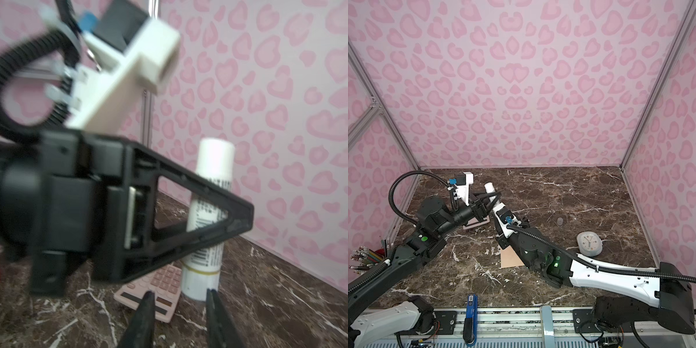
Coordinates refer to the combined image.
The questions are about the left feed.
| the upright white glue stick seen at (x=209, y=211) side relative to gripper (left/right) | right |
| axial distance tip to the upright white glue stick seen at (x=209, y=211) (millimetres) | 33 |
